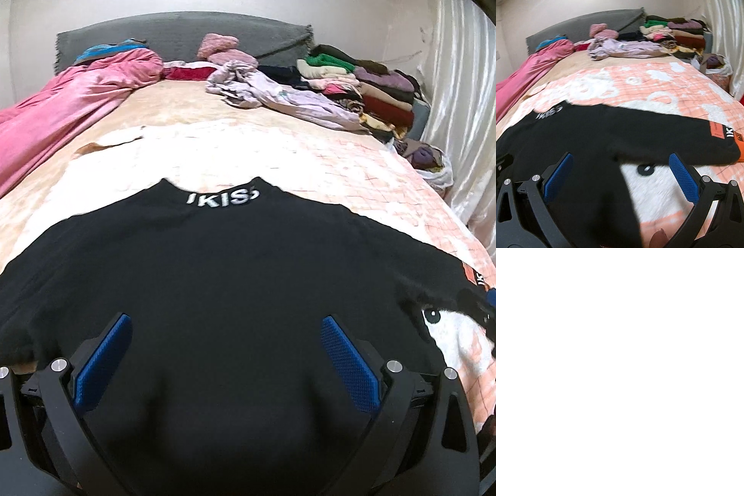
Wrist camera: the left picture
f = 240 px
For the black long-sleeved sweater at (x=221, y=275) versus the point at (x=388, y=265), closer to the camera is the black long-sleeved sweater at (x=221, y=275).
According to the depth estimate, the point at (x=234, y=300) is 201 millimeters from the camera.
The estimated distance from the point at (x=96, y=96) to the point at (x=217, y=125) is 470 millimeters.
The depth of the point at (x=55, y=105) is 391 millimeters.
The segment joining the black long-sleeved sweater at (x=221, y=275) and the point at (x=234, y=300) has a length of 28 millimeters.
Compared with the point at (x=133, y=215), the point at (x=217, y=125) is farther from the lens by 284 millimeters.
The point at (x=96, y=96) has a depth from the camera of 542 millimeters.
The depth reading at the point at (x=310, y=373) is 164 millimeters.
